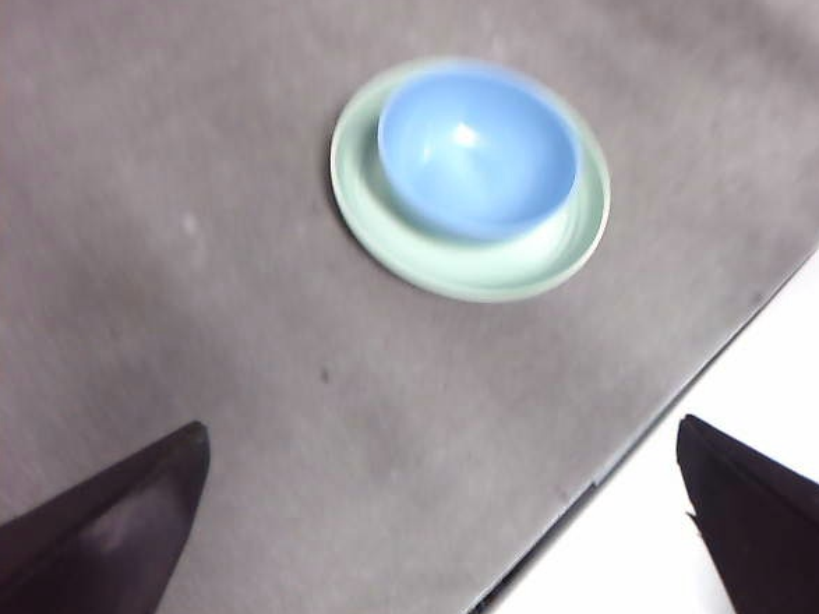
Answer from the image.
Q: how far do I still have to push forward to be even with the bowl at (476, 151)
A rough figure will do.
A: About 374 mm
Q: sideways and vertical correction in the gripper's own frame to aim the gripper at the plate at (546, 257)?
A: 70 mm to the right and 68 mm down
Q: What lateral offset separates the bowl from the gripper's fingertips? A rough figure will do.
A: 22 mm to the right
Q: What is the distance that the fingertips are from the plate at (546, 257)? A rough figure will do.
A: About 336 mm
